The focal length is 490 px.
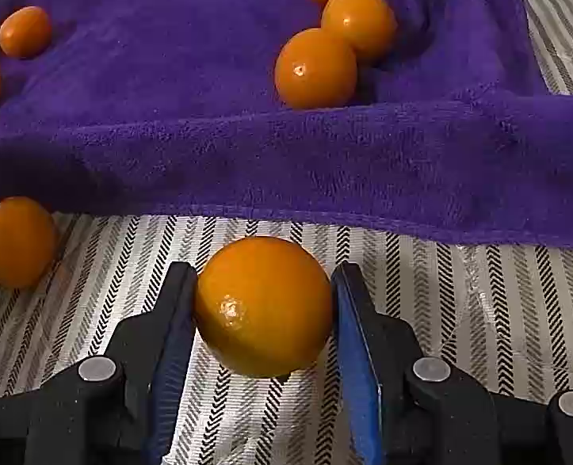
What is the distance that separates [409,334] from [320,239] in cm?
6.8

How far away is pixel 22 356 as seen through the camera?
0.508ft

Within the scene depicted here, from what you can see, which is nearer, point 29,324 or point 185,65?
point 29,324

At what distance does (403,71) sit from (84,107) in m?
0.158

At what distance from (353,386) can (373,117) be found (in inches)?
2.93

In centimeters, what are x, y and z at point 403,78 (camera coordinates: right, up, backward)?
(4.7, 5.9, -18.1)

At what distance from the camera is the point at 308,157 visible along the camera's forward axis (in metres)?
0.144

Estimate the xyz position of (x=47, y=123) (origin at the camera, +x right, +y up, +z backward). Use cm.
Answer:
(-12.5, 5.3, -22.9)

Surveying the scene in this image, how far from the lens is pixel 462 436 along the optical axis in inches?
2.66

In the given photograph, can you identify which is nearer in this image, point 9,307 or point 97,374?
point 97,374

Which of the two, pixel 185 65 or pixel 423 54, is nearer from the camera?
pixel 423 54

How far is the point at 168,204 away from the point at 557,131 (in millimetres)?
132

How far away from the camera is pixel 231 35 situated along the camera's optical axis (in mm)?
235

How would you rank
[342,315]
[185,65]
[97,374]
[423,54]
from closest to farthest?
[97,374], [342,315], [423,54], [185,65]

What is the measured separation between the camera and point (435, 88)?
164 mm

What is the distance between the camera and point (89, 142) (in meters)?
0.159

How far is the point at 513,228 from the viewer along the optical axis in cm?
13.8

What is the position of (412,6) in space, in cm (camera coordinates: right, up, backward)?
(5.9, 10.2, -20.2)

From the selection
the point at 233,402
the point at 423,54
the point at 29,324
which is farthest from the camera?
the point at 423,54

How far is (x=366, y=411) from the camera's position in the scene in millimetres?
80

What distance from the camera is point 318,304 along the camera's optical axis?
0.359 feet

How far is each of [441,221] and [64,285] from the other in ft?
0.442
